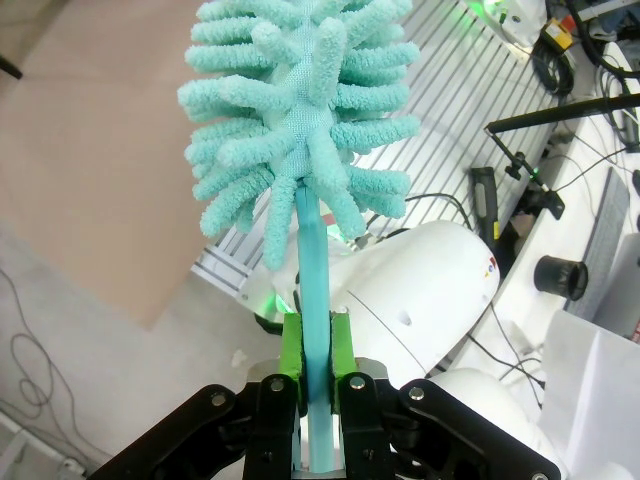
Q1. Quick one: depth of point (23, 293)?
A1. approx. 1145 millimetres

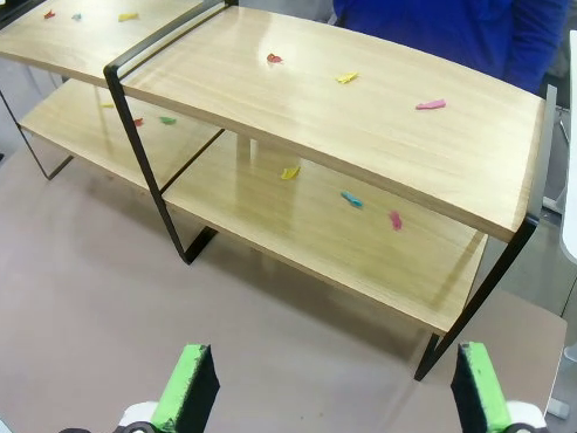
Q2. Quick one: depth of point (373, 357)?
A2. approx. 554 millimetres

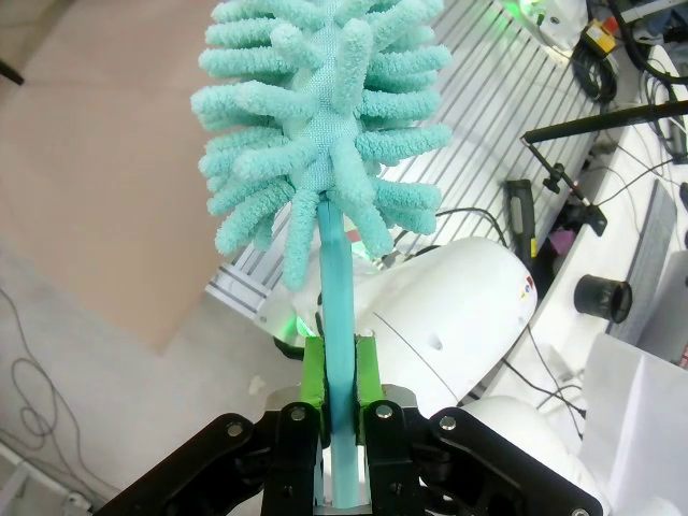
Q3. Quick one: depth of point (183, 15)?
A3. approx. 412 millimetres

